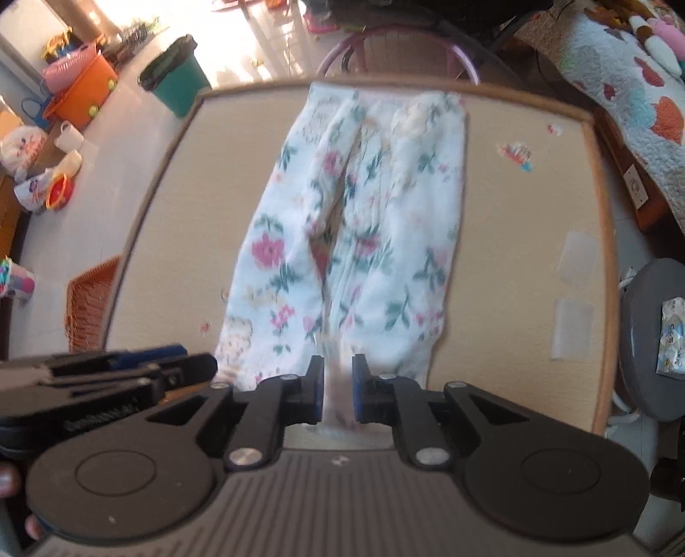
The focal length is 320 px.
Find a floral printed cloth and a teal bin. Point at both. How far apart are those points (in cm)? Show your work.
Floral printed cloth: pixel (346, 254), depth ≈ 23.7 cm
Teal bin: pixel (174, 76), depth ≈ 85.3 cm
Gap in the image plane ≈ 95.5 cm
Depth gap = 85.3 − 23.7 = 61.6 cm
Distance = √(gap in the image plane² + depth gap²) = √(95.5² + 61.6²) = 113.6 cm
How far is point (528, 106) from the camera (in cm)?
25.6
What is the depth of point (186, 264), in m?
0.281
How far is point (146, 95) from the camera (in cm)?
124.3
